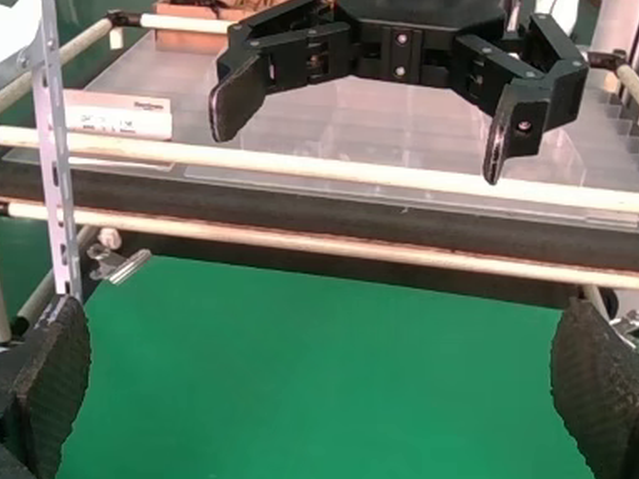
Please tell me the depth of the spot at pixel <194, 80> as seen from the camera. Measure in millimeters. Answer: ~1412 millimeters
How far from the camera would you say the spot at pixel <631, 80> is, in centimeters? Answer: ~136.5 centimeters
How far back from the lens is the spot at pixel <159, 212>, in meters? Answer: ~1.048 meters
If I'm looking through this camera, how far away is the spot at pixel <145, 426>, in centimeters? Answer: ~63.4 centimeters
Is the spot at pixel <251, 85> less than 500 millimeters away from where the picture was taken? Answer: Yes
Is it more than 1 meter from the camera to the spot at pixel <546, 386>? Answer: No
